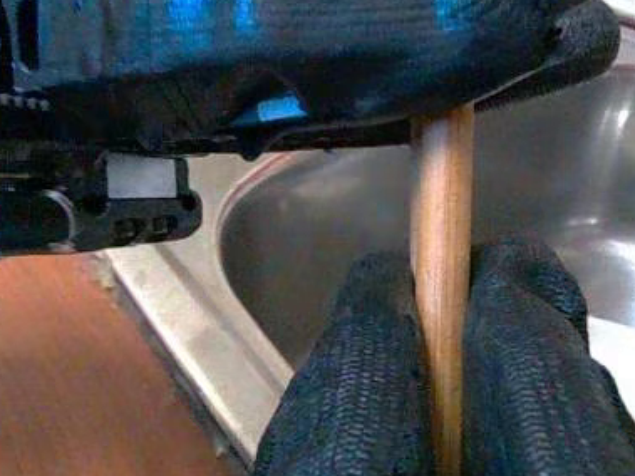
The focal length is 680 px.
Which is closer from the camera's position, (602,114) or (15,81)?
(15,81)

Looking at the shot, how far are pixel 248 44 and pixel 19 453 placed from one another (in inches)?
7.12

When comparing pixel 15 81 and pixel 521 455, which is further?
pixel 15 81

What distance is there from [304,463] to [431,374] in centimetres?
2.4

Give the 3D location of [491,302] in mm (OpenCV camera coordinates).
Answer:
(20, 7, 77)

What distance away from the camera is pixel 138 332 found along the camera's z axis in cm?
24.8

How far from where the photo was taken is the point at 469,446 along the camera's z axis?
69 mm

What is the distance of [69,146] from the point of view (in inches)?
3.83

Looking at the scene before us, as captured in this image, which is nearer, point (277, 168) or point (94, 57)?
point (94, 57)

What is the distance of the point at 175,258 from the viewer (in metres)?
0.28

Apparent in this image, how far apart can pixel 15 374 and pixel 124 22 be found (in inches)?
7.41

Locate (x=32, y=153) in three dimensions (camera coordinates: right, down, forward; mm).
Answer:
(-38, -12, 94)

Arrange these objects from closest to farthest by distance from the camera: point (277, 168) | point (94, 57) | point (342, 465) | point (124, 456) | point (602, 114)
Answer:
point (342, 465) < point (94, 57) < point (124, 456) < point (277, 168) < point (602, 114)

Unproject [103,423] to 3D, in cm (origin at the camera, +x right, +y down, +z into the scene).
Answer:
(-6.6, 5.7, 21.6)

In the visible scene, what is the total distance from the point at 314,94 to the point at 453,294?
2.9 centimetres

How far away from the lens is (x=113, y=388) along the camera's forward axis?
0.746ft

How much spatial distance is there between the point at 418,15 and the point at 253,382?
0.559 feet

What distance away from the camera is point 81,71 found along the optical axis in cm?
8.2

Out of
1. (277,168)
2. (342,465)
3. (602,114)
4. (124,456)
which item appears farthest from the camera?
(602,114)

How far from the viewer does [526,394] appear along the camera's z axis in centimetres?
6.2

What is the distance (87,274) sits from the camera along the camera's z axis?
0.27 metres

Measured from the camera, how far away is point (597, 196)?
1.591 feet

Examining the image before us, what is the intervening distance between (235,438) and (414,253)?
5.29 inches
